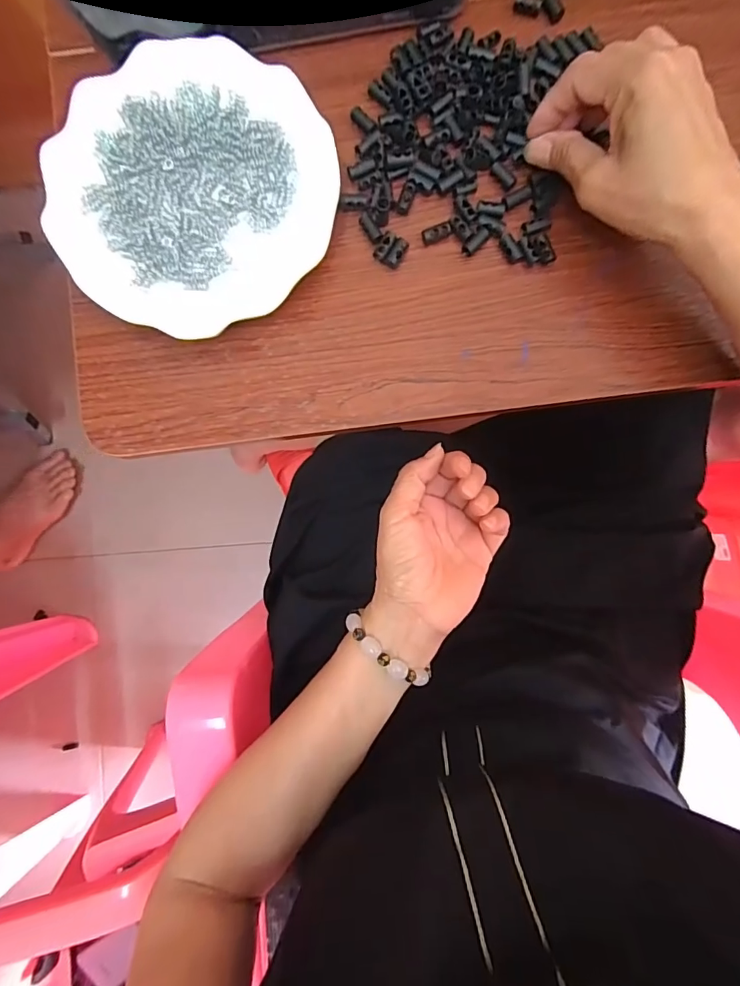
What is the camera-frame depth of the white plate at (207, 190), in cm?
30.9
